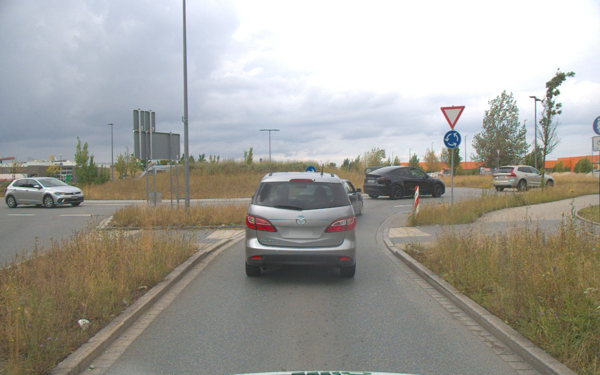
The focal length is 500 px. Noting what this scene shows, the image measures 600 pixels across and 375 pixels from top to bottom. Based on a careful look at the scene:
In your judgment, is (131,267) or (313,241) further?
(313,241)

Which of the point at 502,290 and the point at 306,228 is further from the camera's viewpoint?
the point at 306,228

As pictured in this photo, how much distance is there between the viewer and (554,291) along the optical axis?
16.9ft

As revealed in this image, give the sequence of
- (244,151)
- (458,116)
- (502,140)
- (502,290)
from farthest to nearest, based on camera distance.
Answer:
(502,140), (244,151), (458,116), (502,290)

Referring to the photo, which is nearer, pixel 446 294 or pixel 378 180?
pixel 446 294

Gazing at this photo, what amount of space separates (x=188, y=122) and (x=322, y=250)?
1017cm

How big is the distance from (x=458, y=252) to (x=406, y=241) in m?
3.58

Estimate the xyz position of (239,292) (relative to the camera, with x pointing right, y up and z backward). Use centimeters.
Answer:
(-91, -143, -704)

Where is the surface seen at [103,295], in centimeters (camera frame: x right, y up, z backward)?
(-196, -103, -491)

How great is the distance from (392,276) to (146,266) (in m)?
3.69

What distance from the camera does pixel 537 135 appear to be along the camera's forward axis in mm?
25746

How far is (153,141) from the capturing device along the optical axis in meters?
17.0

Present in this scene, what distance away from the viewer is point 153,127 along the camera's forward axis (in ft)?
55.7

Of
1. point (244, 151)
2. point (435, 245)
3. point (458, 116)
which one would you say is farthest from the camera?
point (244, 151)

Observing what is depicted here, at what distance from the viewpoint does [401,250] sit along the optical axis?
989 centimetres

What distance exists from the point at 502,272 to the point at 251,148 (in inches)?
1228

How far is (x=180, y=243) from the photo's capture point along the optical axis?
9254 mm

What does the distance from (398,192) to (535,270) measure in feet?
64.0

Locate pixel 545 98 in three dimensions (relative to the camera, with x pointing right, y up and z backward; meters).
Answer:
(12.16, 4.13, -25.51)

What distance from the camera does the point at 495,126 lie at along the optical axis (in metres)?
63.5

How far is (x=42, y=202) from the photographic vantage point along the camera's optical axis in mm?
24206

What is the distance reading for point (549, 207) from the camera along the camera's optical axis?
1842cm

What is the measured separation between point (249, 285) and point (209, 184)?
941 inches
